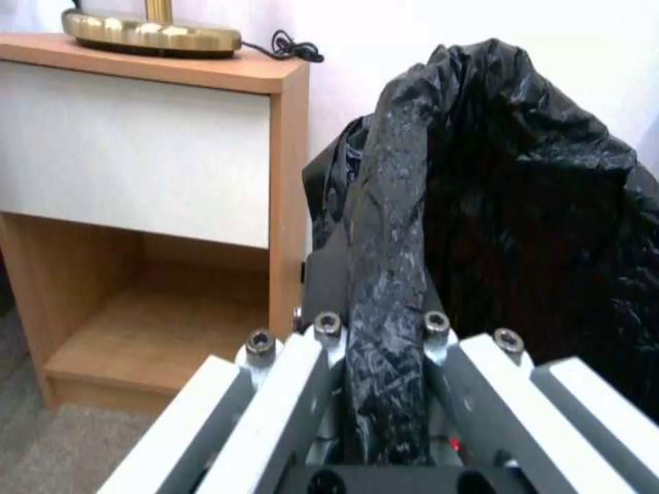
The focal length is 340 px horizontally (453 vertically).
depth to point 448,38: 715 millimetres
nearer to lens (point 546,245 / point 418,30): point 546,245
line length point 167,224 to point 546,245: 419 millimetres
viewer distance to point 167,224: 441 millimetres
point 86,164 range from camera: 423 millimetres
camera range to point 563,72: 729 millimetres
depth to point 478,110: 178 millimetres
